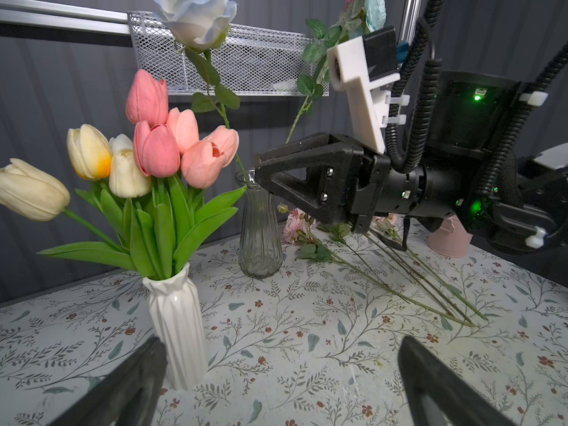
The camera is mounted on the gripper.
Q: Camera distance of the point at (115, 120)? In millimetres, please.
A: 469mm
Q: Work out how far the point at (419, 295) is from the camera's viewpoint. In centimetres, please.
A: 50.2cm
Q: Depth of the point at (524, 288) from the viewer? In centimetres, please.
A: 52.5cm
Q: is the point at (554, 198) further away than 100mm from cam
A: yep
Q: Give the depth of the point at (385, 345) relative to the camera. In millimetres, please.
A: 403mm
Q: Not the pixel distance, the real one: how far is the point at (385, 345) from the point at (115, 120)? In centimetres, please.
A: 63.8cm
